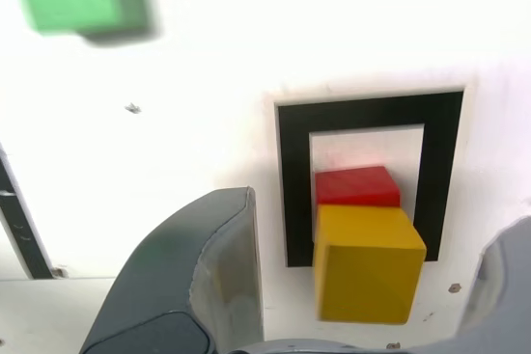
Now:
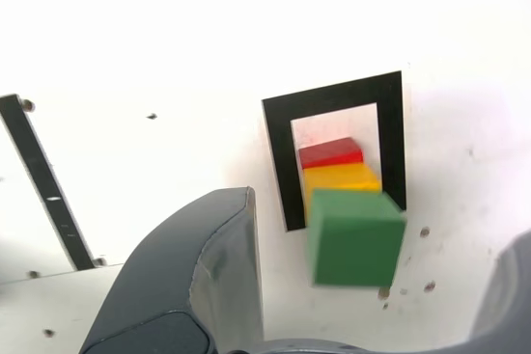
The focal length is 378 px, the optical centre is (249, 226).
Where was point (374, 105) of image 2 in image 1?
[420, 127]
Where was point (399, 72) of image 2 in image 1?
[461, 91]
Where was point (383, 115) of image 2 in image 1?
[430, 142]
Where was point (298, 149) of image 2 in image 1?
[315, 173]
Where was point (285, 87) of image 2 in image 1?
[308, 91]
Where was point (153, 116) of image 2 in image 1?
[134, 108]
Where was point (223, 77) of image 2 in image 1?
[228, 69]
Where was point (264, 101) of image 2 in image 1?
[278, 107]
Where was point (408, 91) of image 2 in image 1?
[468, 116]
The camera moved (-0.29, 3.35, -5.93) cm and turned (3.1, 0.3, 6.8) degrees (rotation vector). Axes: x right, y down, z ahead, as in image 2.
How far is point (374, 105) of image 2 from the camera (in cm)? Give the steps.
Same point in image 1: (420, 127)
Lens distortion: small
With the camera's turn undone = (420, 127) rotated by (-3.1, -0.3, -6.8) degrees = (404, 130)
Parallax in x = 404 - 374 = 30 px
Pixels from centre = 404 - 249 = 155 px
Depth = (focal length * move right - pixels from centre * move ahead) / parallax = (378 * (-0.29) - 155 * (-5.93)) / 30 = (-109.62 - (-919.15)) / 30 = 809.53 / 30 = 27.0 cm
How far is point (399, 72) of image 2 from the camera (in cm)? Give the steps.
Same point in image 1: (461, 91)
Lens distortion: small
With the camera's turn undone = (461, 91) rotated by (-3.1, -0.3, -6.8) degrees = (439, 91)
Parallax in x = 439 - 399 = 40 px
Pixels from centre = 439 - 249 = 190 px
Depth = (focal length * move right - pixels from centre * move ahead) / parallax = (378 * (-0.29) - 190 * (-5.93)) / 40 = (-109.62 - (-1126.7)) / 40 = 1017.08 / 40 = 25.4 cm
